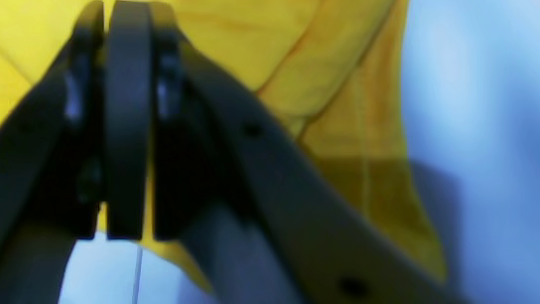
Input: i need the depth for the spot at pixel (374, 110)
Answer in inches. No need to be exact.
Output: Its depth is about 7 inches.
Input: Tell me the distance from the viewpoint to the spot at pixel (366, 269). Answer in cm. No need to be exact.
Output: The depth is 7 centimeters.
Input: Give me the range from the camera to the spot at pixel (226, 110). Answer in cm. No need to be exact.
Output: 9 centimeters or so.
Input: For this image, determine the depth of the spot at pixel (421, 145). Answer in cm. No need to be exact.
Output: 18 centimeters.
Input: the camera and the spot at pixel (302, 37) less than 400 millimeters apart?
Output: yes
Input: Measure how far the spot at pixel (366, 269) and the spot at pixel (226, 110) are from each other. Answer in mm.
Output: About 34 millimeters, straight-line.
